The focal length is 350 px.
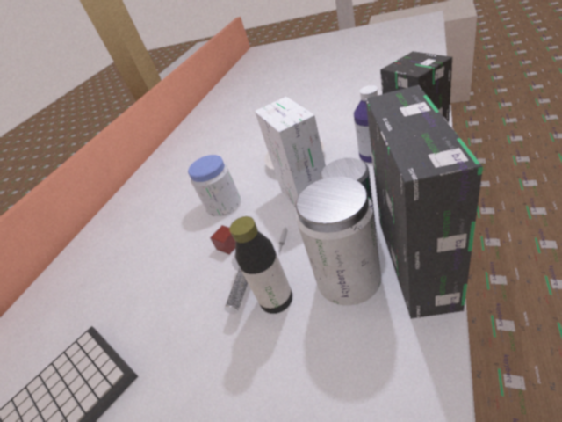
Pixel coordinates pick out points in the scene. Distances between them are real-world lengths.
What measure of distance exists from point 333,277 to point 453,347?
0.15m

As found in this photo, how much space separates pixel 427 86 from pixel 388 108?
115 mm

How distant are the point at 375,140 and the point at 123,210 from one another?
0.59 meters

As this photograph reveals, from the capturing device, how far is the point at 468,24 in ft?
5.99

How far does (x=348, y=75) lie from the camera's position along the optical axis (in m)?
0.99

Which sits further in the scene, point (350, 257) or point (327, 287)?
point (327, 287)

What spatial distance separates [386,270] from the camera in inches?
18.82

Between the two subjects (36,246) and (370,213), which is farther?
(36,246)

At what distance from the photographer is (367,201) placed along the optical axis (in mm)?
372

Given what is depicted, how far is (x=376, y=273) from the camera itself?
1.418 ft

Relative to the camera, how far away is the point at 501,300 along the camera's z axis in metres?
1.16

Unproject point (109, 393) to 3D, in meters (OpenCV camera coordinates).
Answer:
(-0.213, 0.226, 0.434)

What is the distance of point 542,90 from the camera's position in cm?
197.3

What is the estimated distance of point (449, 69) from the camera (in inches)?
18.21

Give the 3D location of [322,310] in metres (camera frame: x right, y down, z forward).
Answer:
(0.054, 0.130, 0.458)

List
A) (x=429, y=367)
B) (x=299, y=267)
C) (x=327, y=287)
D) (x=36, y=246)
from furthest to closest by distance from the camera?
(x=36, y=246), (x=299, y=267), (x=327, y=287), (x=429, y=367)

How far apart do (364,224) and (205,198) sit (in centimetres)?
34.5

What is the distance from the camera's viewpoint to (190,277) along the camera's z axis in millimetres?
566

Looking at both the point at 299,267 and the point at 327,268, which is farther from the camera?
the point at 299,267

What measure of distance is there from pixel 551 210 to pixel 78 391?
5.313 ft

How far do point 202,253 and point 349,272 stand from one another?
0.29 meters

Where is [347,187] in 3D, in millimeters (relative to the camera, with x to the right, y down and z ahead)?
(74, -26, 393)

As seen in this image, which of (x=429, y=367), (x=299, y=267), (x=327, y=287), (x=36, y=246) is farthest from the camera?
(x=36, y=246)
